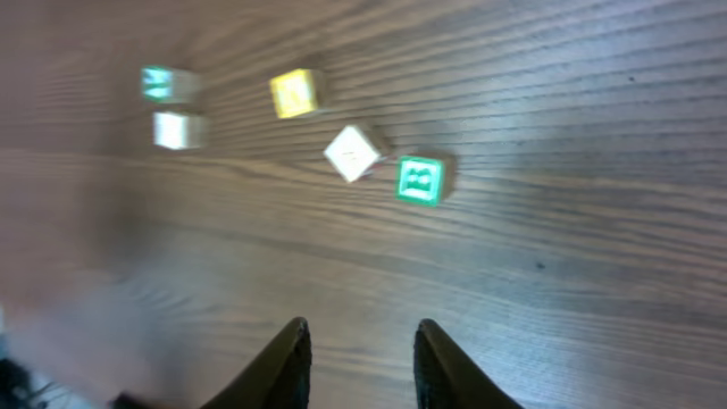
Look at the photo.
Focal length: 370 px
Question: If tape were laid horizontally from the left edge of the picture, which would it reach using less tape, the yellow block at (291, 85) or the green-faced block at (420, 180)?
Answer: the yellow block

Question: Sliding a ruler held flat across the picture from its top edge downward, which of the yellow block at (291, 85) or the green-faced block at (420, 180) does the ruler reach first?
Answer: the yellow block

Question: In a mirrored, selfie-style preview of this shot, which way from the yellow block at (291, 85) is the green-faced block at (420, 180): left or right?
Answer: left

